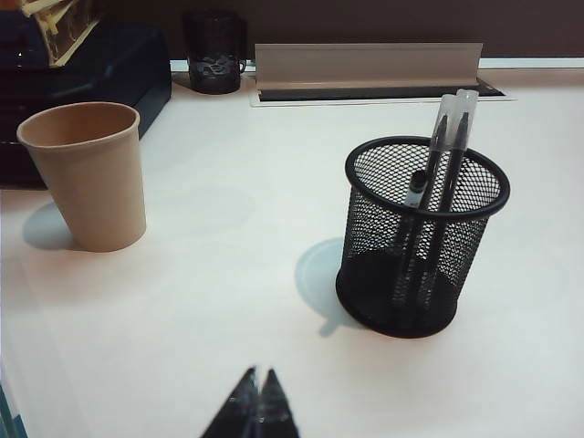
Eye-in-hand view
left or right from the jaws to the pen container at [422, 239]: right
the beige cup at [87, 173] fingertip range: 22.9 cm
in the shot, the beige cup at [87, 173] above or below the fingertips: above
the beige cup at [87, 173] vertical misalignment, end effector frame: 2.6 cm down
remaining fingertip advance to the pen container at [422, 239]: 12.1 cm
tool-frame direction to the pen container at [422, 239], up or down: down
